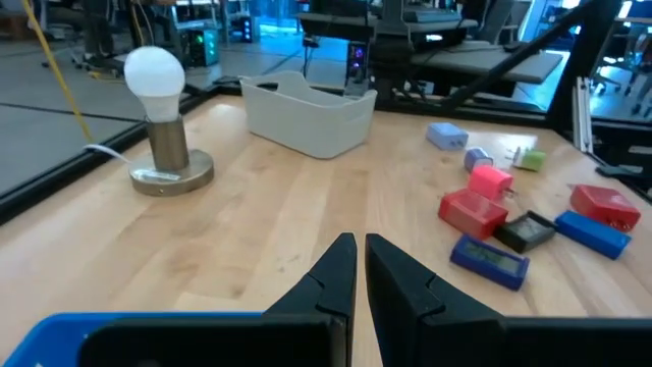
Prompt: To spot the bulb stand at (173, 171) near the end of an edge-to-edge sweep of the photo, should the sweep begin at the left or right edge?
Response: Right.

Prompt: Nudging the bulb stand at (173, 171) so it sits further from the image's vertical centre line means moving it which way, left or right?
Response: Left.

